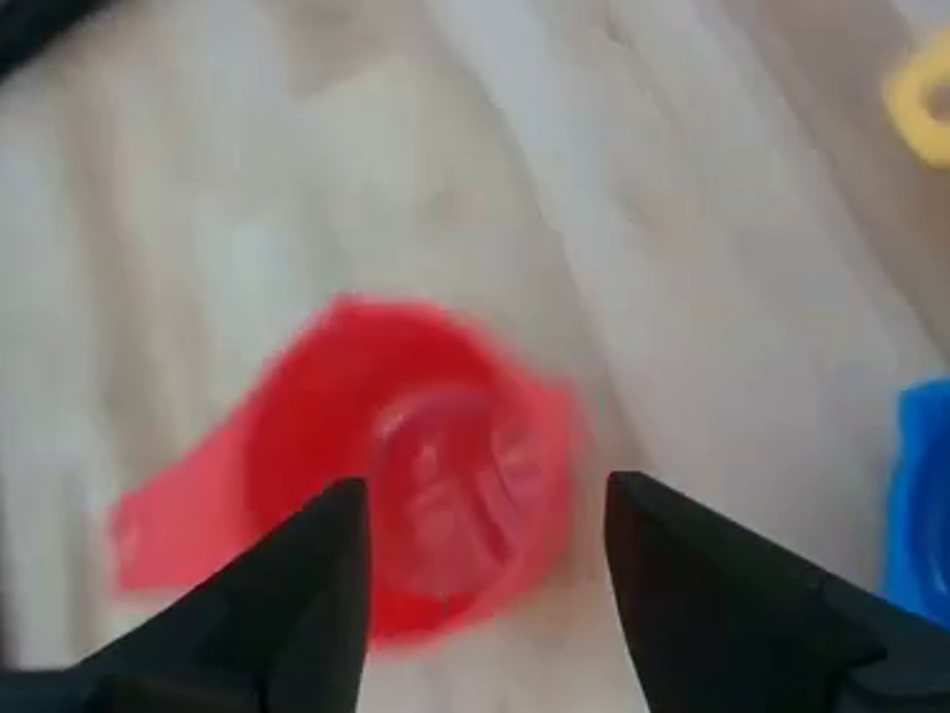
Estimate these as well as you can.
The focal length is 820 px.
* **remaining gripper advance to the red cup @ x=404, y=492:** 11.1 cm
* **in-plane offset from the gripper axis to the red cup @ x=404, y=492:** Left: 1.2 cm / down: 5.8 cm
